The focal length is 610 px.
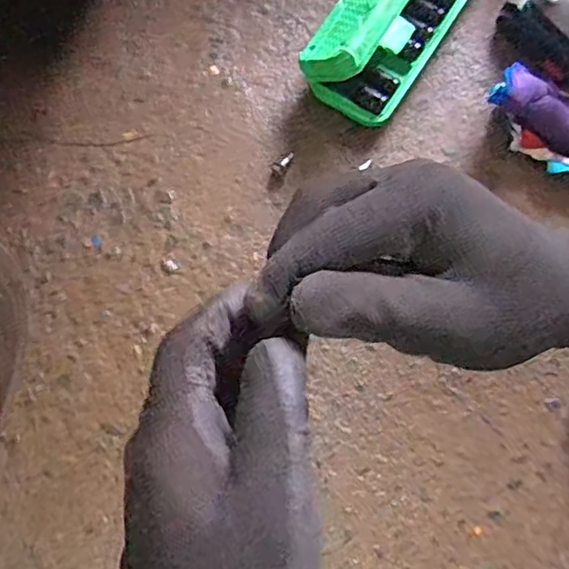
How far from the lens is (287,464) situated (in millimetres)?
207

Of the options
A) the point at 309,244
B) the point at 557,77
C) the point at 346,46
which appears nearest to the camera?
the point at 309,244

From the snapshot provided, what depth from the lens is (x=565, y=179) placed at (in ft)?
1.98

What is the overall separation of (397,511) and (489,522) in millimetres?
84

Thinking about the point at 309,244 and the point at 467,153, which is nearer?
the point at 309,244

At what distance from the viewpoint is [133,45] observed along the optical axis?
2.172 ft

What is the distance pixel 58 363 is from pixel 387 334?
0.48m

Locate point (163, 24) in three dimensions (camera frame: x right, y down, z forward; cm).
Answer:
(-13.8, -29.5, 66.3)

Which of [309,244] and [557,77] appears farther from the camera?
[557,77]

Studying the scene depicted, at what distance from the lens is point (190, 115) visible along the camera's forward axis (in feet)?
2.15

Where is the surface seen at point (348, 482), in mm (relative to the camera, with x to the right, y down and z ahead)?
(59, 181, 594)

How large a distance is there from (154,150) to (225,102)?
0.10 metres

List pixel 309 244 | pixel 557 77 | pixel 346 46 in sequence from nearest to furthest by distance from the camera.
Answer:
1. pixel 309 244
2. pixel 346 46
3. pixel 557 77

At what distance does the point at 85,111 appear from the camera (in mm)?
658

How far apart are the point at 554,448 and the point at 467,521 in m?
0.11

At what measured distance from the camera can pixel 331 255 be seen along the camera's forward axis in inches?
9.10

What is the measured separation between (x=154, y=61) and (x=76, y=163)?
5.64 inches

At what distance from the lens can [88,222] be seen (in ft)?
2.10

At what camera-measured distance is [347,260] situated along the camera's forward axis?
0.23 m

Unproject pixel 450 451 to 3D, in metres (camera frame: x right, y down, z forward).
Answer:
(0.155, 0.153, 0.592)

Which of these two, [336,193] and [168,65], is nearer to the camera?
[336,193]

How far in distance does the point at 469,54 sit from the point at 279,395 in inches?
21.59

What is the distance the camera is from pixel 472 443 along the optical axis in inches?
23.30
